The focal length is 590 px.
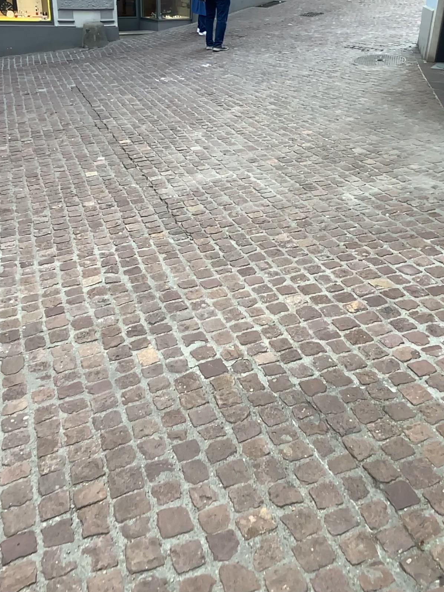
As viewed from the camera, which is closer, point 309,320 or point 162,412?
point 162,412

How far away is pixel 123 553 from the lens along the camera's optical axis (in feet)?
5.38

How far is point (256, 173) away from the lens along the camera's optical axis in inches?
170

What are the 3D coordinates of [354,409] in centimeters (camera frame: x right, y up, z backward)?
(46, -40, -206)

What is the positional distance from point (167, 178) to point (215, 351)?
88.3 inches

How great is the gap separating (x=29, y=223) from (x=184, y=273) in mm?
1392

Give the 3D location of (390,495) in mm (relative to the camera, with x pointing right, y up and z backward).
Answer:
(495, -586, -1728)

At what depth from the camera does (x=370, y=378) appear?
2.20 m

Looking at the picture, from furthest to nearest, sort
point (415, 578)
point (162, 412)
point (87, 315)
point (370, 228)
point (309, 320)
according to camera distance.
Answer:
1. point (370, 228)
2. point (87, 315)
3. point (309, 320)
4. point (162, 412)
5. point (415, 578)

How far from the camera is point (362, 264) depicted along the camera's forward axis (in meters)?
2.98

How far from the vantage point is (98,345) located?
256 centimetres

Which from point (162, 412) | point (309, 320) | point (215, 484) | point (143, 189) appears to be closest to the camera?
point (215, 484)

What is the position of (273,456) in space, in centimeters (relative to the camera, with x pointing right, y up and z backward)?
(17, -52, -190)

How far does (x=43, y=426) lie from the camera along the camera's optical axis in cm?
214

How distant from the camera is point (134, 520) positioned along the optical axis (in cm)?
173

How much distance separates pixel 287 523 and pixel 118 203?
2.80 meters

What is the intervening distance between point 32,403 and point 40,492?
473mm

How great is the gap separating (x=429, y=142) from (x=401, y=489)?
3.71 metres

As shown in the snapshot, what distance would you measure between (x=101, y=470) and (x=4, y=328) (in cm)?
112

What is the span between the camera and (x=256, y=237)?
11.0 feet

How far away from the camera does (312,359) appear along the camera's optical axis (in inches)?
91.9

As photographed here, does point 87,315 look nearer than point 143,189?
Yes

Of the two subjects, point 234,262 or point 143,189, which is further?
point 143,189
